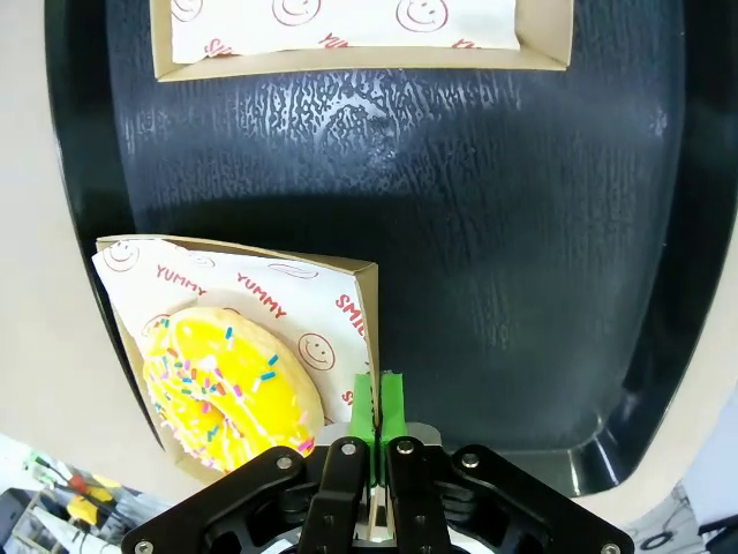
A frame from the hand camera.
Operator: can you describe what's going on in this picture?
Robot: a black gripper with green fingertips is closed on the edge of an open cardboard box with a donut in it. the box sits at one side of a dark tray, and part of another paper-lined box shows at the top. the tray is on a pale surface, with some clutter in the background.
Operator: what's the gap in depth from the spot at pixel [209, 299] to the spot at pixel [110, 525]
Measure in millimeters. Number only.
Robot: 496
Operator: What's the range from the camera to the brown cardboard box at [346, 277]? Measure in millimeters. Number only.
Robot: 142
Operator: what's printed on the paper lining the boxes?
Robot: red smiley faces and words
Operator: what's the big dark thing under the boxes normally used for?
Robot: it's a tray, normally used for carrying or serving food.
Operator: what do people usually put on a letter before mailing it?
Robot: a postage stamp
